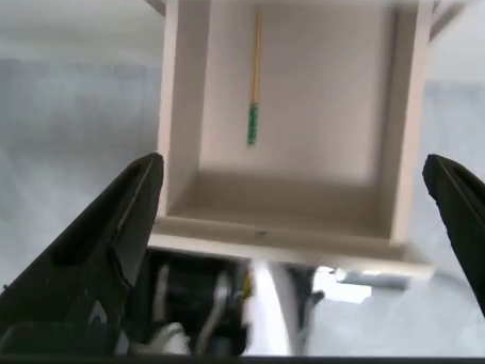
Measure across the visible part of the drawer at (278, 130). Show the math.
Actual span ≈ 34.0 cm
Edge pixels: (160, 123), (417, 139)
Apparent span = √((417 − 160)² + (139 − 123)²) = 257 px
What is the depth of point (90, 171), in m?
1.028
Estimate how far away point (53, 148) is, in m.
1.037
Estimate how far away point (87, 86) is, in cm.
99.1
